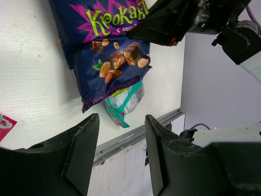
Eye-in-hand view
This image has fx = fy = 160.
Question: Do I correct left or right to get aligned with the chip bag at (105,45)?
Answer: left

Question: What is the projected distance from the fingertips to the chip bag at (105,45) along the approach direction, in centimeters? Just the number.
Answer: 15.4

